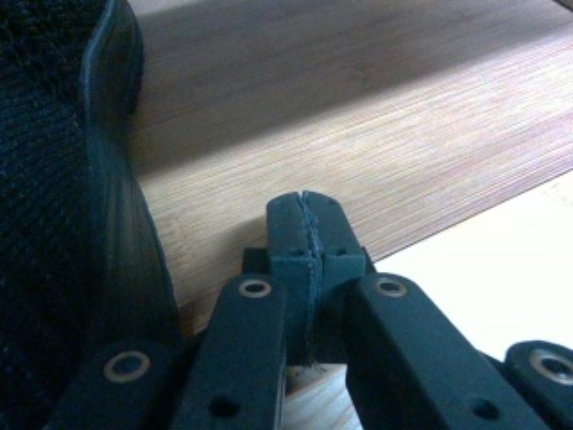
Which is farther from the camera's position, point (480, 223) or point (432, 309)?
point (480, 223)

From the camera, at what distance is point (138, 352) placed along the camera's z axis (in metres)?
0.056

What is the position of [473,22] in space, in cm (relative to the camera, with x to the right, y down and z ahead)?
(8.3, -8.6, 17.7)

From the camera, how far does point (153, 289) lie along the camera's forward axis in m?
0.089

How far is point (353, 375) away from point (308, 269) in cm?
2.2

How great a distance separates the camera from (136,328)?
80 millimetres

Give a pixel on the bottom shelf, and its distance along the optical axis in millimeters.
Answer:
(384, 115), 146 millimeters

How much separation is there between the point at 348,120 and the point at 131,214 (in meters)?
0.085

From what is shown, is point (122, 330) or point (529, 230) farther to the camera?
point (529, 230)

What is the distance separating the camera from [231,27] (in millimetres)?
174

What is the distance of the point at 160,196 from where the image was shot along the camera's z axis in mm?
124

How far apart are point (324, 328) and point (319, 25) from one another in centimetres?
14.4

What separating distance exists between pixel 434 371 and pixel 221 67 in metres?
0.144

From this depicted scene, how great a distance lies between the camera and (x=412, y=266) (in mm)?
115

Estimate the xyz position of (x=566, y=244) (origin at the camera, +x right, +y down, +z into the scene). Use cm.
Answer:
(8.4, 0.9, 12.1)

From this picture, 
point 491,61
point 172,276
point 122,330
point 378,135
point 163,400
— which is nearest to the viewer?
point 163,400

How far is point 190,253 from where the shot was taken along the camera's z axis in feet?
0.373

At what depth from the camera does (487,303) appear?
0.364 feet
